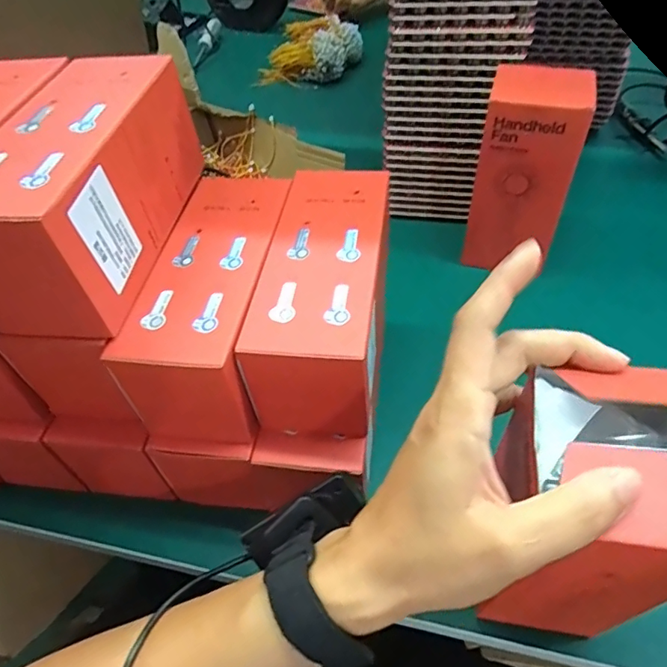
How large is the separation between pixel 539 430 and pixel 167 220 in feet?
0.884

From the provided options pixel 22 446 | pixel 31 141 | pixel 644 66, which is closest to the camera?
pixel 31 141

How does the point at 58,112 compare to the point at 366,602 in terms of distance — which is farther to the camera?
the point at 58,112

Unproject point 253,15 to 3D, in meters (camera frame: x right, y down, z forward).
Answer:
(-0.157, -0.620, 0.988)

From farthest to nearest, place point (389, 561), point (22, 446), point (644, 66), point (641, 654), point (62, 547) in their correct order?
point (62, 547) > point (644, 66) > point (22, 446) > point (641, 654) > point (389, 561)

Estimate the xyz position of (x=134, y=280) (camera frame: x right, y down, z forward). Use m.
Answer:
(-0.122, -0.032, 0.309)

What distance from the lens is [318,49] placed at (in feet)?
2.717

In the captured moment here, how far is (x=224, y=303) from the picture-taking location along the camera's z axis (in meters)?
0.309

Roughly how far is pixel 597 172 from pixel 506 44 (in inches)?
10.56

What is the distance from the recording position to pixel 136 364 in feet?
0.950

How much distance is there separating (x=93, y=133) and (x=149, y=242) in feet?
0.234

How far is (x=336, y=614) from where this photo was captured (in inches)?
8.51

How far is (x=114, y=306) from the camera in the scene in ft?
0.964

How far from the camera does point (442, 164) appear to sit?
559 mm

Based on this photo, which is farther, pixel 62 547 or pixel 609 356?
pixel 62 547

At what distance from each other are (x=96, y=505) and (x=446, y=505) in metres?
0.317

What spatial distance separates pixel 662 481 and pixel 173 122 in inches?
13.79

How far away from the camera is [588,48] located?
2.073ft

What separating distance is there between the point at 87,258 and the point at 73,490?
0.780ft

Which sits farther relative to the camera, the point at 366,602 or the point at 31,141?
the point at 31,141

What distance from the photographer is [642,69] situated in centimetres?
67.3

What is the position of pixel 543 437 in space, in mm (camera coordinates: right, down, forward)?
(91, 45, 218)

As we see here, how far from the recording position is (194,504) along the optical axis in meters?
0.402
